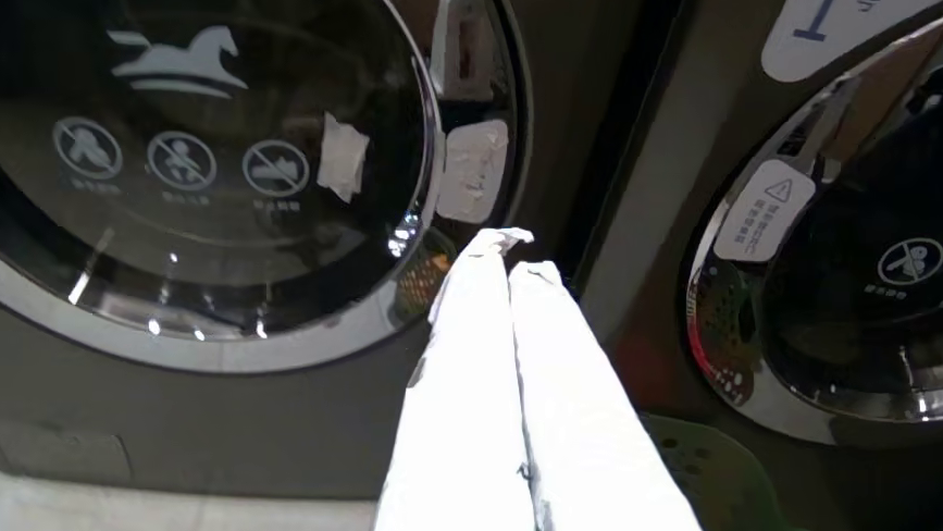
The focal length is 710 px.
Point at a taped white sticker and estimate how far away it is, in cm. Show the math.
Position in the image: (776, 194)
Edge pixels: (734, 261), (792, 169)
Apparent size = √((792 - 734)² + (261 - 169)²) = 109 px
True size ≈ 9.3 cm
Depth = focal length × true size / apparent size = 710 × 9.3 / 109 = 60.6 cm
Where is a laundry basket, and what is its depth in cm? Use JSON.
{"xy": [714, 466], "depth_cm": 80.6}
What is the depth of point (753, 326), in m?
0.68
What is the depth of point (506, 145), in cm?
57.4
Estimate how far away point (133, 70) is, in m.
0.52
